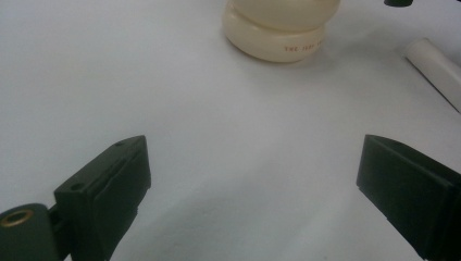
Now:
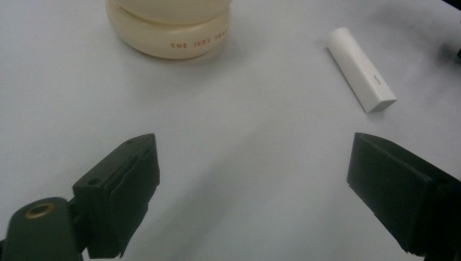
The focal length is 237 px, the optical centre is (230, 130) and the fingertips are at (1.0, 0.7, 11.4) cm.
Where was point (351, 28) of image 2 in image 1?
[432, 39]
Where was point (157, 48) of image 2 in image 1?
[259, 49]
